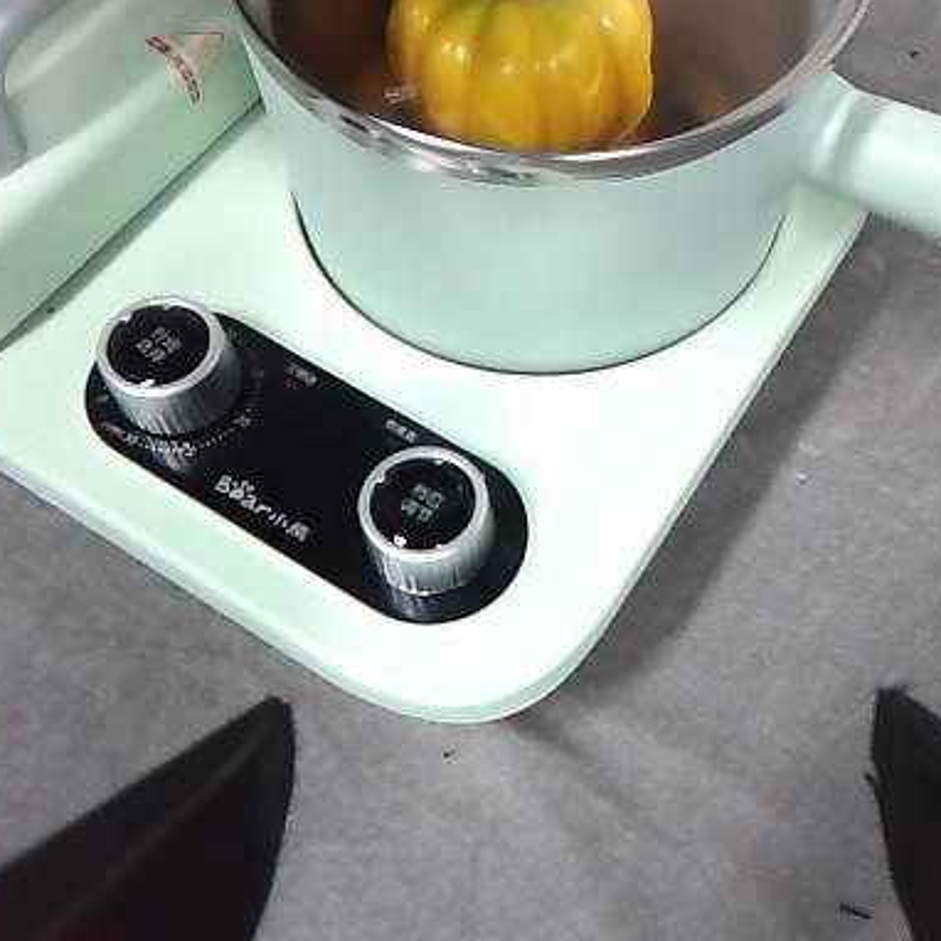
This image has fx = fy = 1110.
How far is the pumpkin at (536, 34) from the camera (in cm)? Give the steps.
Physical size ≈ 7.8 cm
Edge pixels: (387, 34), (654, 34)
Apparent size = 654 − 387 = 267 px
Depth = focal length × physical size ÷ apparent size = 1110 × 7.8 ÷ 267 = 32.4 cm
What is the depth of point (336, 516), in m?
0.294
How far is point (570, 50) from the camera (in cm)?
31.5
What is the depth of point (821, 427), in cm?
37.9
